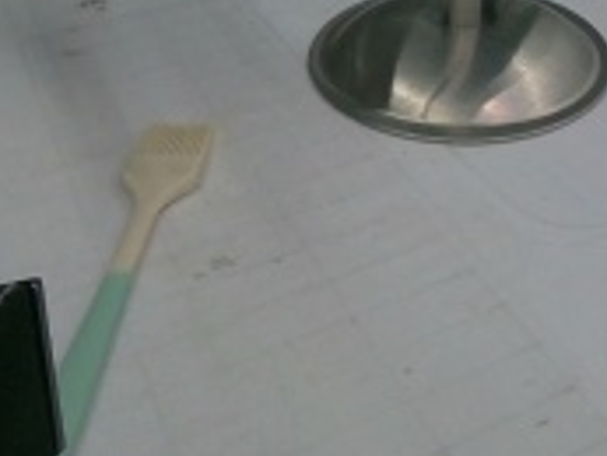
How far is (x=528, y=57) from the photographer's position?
14.24 inches

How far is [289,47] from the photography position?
1.309 feet

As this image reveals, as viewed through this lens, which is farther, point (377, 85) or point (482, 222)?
point (377, 85)

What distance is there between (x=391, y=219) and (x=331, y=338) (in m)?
0.063

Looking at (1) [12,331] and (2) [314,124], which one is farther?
(2) [314,124]

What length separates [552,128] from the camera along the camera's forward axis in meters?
0.328

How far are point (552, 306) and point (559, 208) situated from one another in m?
0.052

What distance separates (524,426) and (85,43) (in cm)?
30.8

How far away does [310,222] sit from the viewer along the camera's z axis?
11.68 inches

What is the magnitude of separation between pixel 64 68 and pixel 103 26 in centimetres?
4.5

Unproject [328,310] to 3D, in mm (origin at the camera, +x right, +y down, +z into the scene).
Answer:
(9, 29, 262)

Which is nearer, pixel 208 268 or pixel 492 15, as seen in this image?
pixel 208 268

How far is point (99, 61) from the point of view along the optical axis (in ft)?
1.321

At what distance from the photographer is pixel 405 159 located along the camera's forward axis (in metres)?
0.322

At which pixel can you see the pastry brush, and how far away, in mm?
(121, 278), 278 mm

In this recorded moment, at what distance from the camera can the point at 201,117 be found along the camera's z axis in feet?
1.173

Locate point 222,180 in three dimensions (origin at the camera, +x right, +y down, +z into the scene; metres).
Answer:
(-0.033, -0.019, 0.321)

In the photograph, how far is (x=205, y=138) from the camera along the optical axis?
1.107 ft
